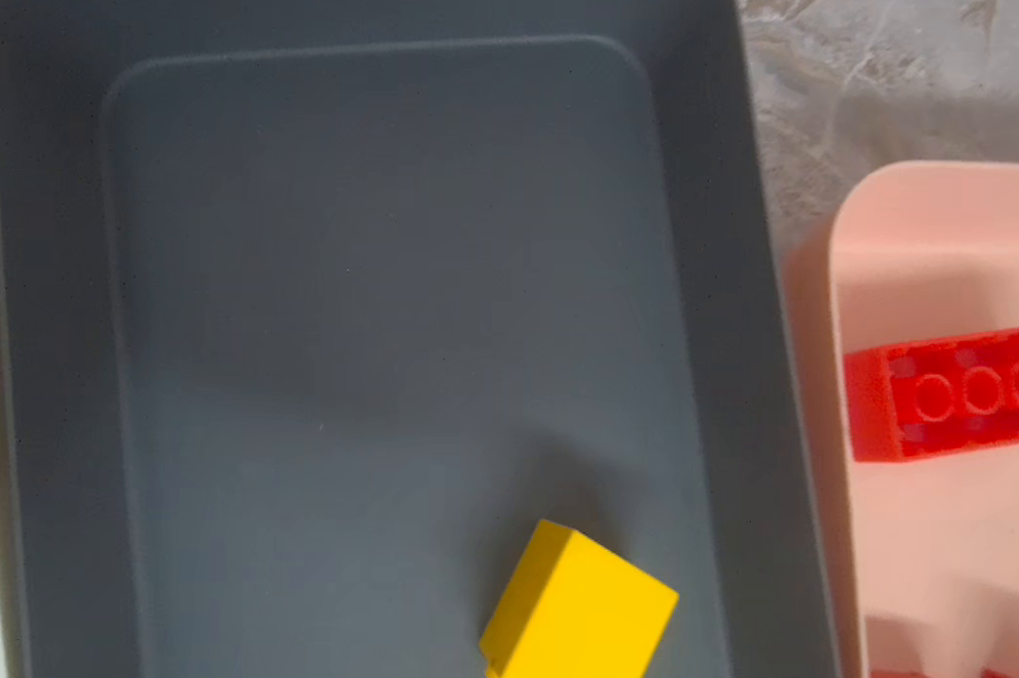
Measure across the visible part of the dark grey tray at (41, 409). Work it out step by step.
True size: about 18.8 cm
Opposite edges: (9, 467), (801, 435)
Size in the image = sqrt((801 - 9)^2 + (467 - 435)^2) = 793 px
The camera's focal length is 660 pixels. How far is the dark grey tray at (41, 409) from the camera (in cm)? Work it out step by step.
Depth = focal length * true size / size in the image = 660 * 18.8 / 793 = 15.6 cm
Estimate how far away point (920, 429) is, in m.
0.193
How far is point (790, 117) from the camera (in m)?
0.218
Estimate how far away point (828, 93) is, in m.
0.221
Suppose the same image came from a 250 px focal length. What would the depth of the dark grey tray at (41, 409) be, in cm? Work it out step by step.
Depth = focal length * true size / size in the image = 250 * 18.8 / 793 = 5.9 cm
